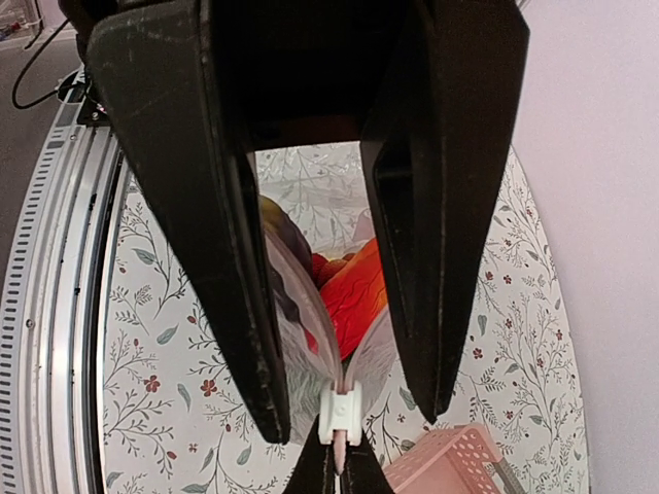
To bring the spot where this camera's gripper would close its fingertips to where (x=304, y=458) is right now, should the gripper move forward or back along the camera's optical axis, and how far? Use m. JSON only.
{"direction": "back", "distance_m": 0.025}

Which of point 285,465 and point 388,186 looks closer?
point 388,186

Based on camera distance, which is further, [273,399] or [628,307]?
[628,307]

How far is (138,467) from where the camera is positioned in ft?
0.914

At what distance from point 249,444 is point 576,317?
1.856 feet

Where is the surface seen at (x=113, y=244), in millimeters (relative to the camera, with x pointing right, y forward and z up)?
(-266, 373, 0)

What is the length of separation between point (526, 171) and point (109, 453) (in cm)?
82.9

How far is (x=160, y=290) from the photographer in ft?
1.204

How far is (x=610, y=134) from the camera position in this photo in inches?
17.37

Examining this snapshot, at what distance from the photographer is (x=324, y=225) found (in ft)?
1.515

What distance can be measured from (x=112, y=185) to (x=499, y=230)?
60.2cm

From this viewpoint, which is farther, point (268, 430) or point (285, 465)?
point (285, 465)

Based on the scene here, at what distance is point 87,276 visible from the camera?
346mm

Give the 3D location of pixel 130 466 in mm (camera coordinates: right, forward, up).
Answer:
(-212, 276, -234)

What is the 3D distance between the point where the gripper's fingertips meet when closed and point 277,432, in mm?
38

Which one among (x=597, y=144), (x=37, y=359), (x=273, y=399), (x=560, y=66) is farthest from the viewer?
(x=560, y=66)

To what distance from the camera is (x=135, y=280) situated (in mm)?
363

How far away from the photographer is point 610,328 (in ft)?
1.456

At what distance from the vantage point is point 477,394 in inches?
16.41

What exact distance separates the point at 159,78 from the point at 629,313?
24.96 inches

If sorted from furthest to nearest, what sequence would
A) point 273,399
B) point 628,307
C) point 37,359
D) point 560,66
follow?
point 560,66, point 628,307, point 37,359, point 273,399

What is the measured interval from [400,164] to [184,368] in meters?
0.345

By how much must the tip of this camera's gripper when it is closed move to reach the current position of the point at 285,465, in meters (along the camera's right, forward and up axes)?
(-0.050, 0.231, -0.186)

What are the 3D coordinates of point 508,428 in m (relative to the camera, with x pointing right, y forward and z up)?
(0.250, 0.406, -0.260)

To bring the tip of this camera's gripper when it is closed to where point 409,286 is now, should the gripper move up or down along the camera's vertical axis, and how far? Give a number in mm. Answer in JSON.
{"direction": "up", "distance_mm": 43}

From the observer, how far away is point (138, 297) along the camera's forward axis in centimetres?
35.6

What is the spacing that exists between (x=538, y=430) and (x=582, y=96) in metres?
0.574
